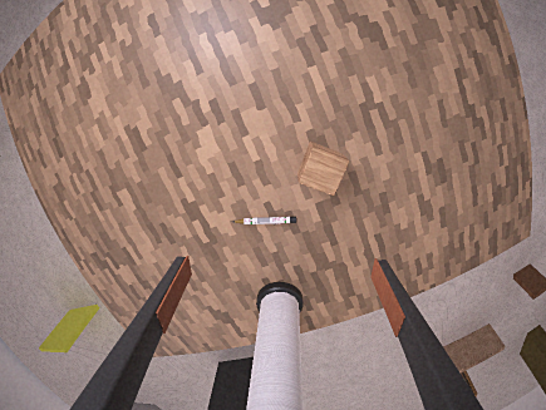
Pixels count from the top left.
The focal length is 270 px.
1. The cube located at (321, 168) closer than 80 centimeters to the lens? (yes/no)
yes
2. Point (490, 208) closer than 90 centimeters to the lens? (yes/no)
yes
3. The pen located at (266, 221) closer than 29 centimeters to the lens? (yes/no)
no
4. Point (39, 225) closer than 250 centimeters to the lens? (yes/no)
yes
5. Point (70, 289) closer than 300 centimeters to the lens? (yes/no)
yes
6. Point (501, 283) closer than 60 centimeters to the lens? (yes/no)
no
